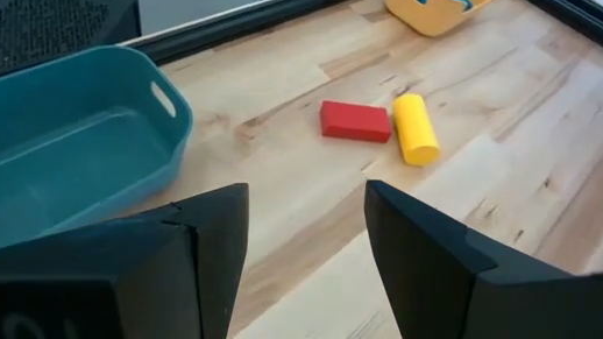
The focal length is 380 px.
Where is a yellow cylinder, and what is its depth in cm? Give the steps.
Position in the image: (414, 128)
Opposite edges: (404, 95), (424, 165)
Size in the image = √((424 - 404)² + (165 - 95)²) = 73 px
True size ≈ 6.8 cm
Distance = focal length × true size / size in the image = 380 × 6.8 / 73 = 35.4 cm
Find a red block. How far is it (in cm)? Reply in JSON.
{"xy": [355, 120], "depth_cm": 33.5}
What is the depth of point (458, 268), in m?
0.061
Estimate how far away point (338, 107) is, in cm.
34.0
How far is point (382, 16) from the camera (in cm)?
47.2
